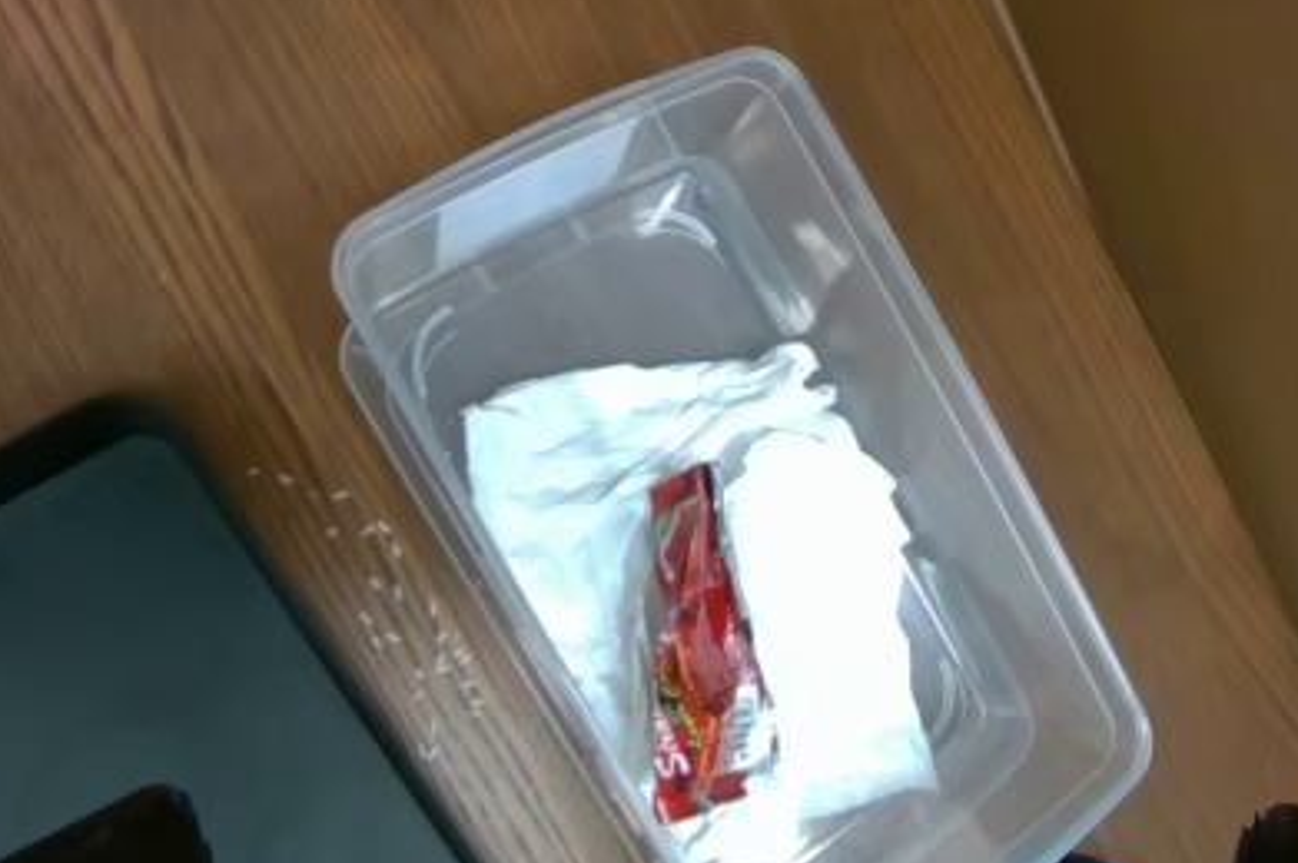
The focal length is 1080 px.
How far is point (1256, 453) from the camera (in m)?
0.557
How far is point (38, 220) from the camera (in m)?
0.401
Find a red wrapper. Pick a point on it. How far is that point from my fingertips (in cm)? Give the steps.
Where the fingertips would meet: at (719, 850), depth: about 9.5 cm
Red wrapper: at (712, 711), depth: about 41.2 cm
Ahead = object depth - fingertip depth = 41.2 - 9.5 = 31.7 cm
Right of the fingertips: about -0.6 cm
Down from the fingertips: about 5.9 cm
Total distance = sqrt(ahead^2 + right^2 + down^2) = sqrt(31.7^2 + (-0.6)^2 + 5.9^2) = 32.2 cm
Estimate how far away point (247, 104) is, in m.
0.429
